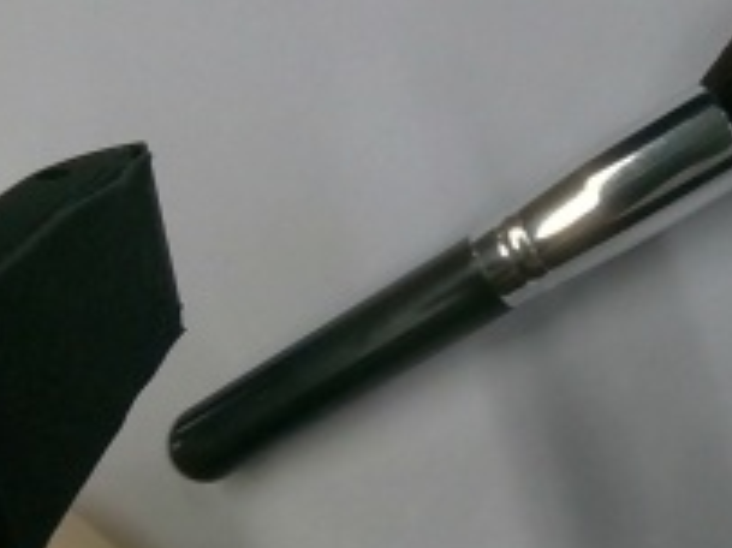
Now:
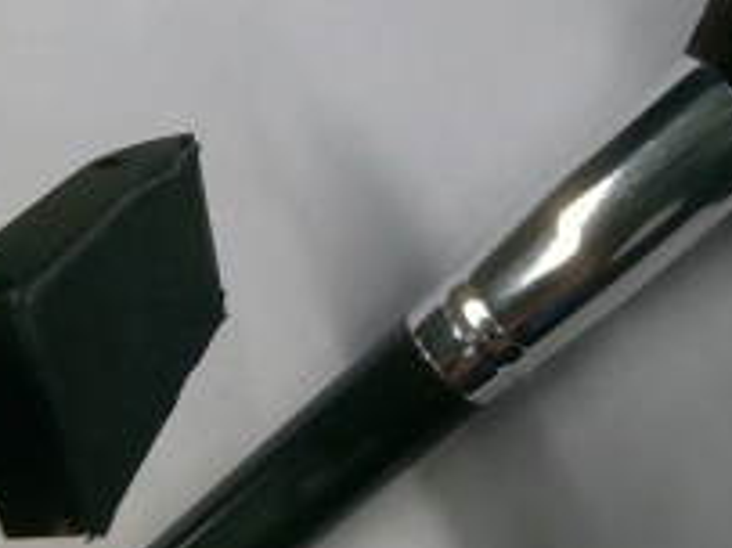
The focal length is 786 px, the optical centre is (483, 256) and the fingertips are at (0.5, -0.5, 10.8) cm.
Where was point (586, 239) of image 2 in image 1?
[607, 197]
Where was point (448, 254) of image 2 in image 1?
[505, 198]
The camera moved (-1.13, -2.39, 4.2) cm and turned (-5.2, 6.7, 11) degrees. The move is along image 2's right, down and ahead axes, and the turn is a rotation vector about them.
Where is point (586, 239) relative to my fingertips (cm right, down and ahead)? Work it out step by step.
Match in image 1: (607, 197)
Lens distortion: small
With the camera's turn undone = (607, 197) rotated by (5.2, -6.7, -11) degrees = (495, 112)
Disparity in y = 112 − 239 = -127 px
Pixels from centre = 112 − 256 = -144 px
Depth = (focal length × move down − pixels from centre × move ahead) / disparity = (786 × (-2.39) − (-144) × 4.2) / (-127) = (-1878.54 − (-604.8)) / (-127) = -1273.74 / (-127) = 10.0 cm
Right of the camera = (x − centre x) × depth / focal length = (586 − 483) × 10.0 / 786 = 1.3 cm
Down from the camera = (y − centre y) × depth / focal length = (239 − 256) × 10.0 / 786 = -0.2 cm
From the fingertips = (right, down, depth) − fingertips = (1.3, -0.2, 10.0) − (0.5, -0.5, 10.8) = (0.8, 0.3, -0.8) cm
Is that point where the fingertips would close? yes
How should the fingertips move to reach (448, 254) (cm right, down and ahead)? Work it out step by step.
Match in image 1: (505, 198)
Lens distortion: small
With the camera's turn undone = (505, 198) rotated by (5.2, -6.7, -11) degrees = (395, 131)
Disparity in y = 131 − 254 = -123 px
Pixels from centre = 131 − 256 = -125 px
Depth = (focal length × move down − pixels from centre × move ahead) / disparity = (786 × (-2.39) − (-125) × 4.2) / (-123) = (-1878.54 − (-525)) / (-123) = -1353.54 / (-123) = 11.0 cm
Right of the camera = (x − centre x) × depth / focal length = (448 − 483) × 11.0 / 786 = -0.5 cm
Down from the camera = (y − centre y) × depth / focal length = (254 − 256) × 11.0 / 786 = 0.0 cm
From the fingertips = (right, down, depth) − fingertips = (-0.5, 0.0, 11.0) − (0.5, -0.5, 10.8) = (-1.0, 0.5, 0.2) cm
Is that point where the fingertips would close? yes
